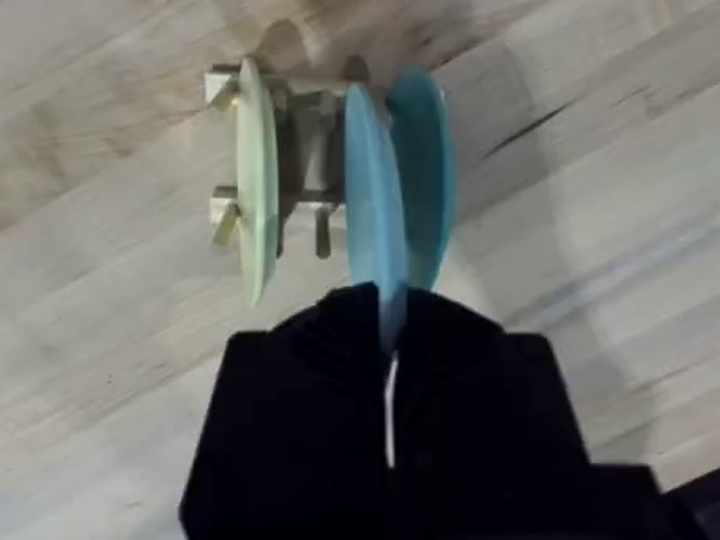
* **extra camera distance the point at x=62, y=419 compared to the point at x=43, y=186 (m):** 0.072
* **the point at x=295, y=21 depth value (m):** 0.303
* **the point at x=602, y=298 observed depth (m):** 0.391
